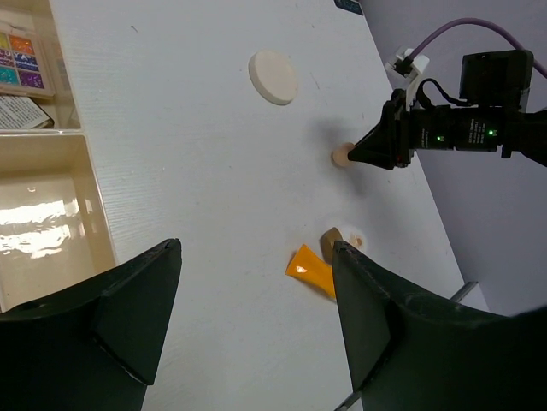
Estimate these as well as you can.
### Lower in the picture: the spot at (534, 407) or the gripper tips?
In the picture, the spot at (534, 407) appears lower than the gripper tips.

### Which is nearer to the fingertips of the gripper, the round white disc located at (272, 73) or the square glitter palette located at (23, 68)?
Closer one's the square glitter palette.

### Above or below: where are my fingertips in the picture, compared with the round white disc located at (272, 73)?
The fingertips appear below the round white disc located at (272, 73) in the picture.

